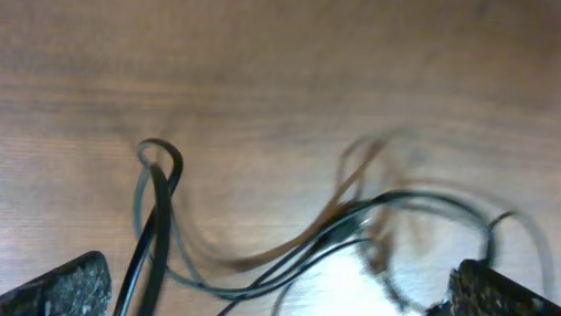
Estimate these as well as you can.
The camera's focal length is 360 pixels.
sensor-to-spot at (371, 55) distance (inches) ... 9.4
depth at the spot at (67, 291) (inches) ... 3.1
nearer item, the spot at (93, 34) vs the spot at (371, 22) ... spot at (93, 34)
